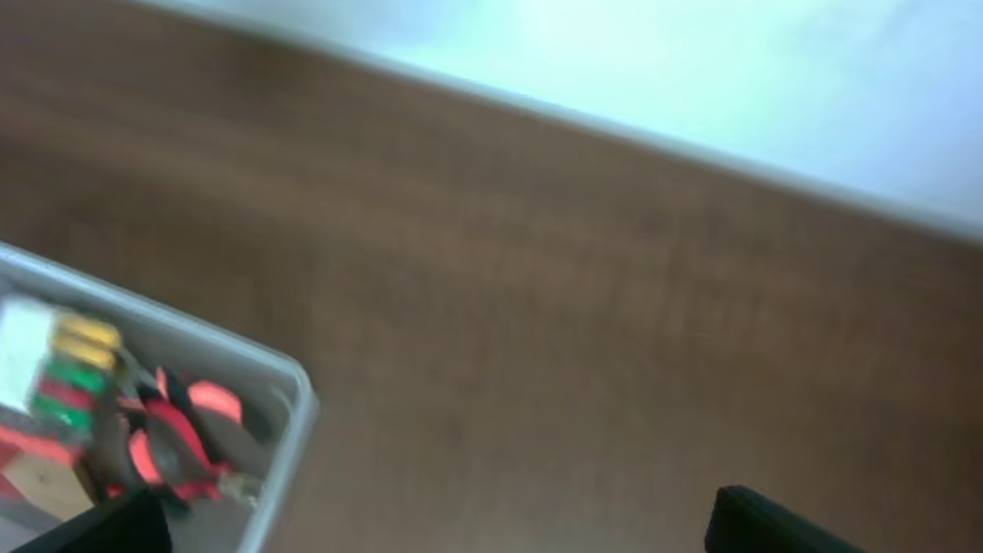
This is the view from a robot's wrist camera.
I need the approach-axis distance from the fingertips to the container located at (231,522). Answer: 21.9 centimeters from the fingertips.
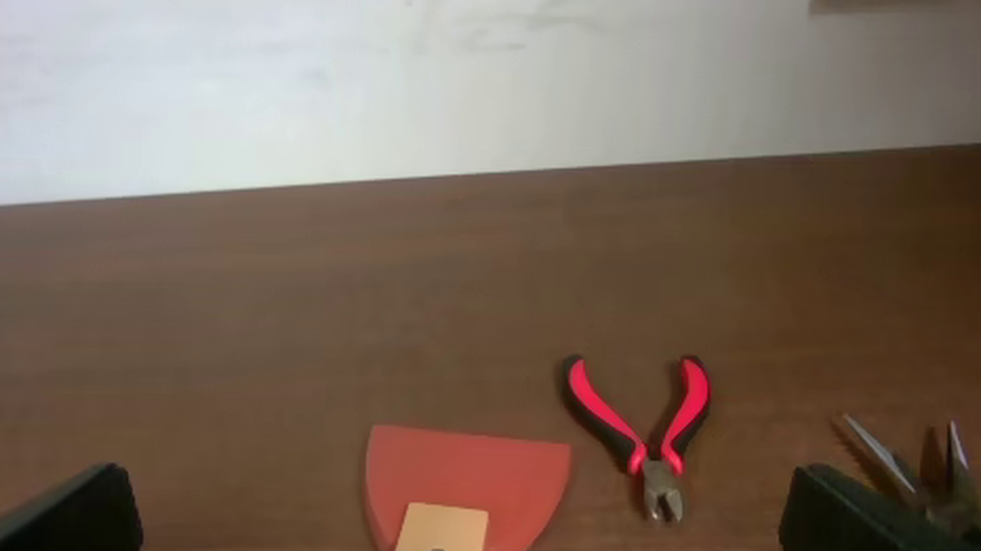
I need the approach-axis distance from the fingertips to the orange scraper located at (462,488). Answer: 16.1 centimeters from the fingertips.
